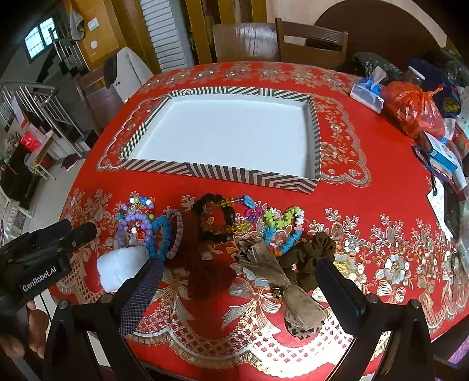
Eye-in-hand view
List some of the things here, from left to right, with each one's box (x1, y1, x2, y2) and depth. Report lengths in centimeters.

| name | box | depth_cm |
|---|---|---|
| white fluffy scrunchie | [96, 246, 149, 292] | 17.4 |
| blue beaded bracelet | [147, 215, 172, 261] | 22.8 |
| black beaded bracelet | [192, 193, 235, 243] | 24.0 |
| colorful beaded bracelet | [219, 195, 262, 224] | 23.6 |
| colorful beaded bracelet | [264, 206, 304, 256] | 22.0 |
| brown fabric scrunchie | [277, 232, 336, 292] | 18.9 |

